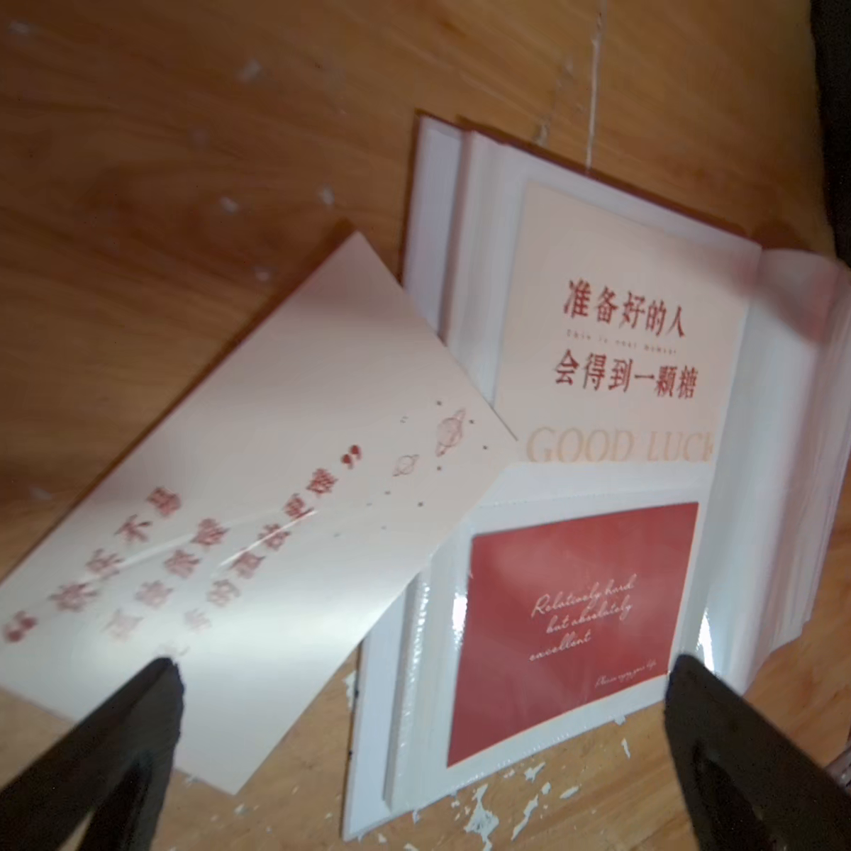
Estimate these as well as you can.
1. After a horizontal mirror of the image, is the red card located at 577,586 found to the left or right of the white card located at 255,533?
left
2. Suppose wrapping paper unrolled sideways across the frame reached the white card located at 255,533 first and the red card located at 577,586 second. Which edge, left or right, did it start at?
left
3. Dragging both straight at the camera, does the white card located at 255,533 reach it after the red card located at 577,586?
no
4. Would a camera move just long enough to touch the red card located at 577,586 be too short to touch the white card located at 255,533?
no
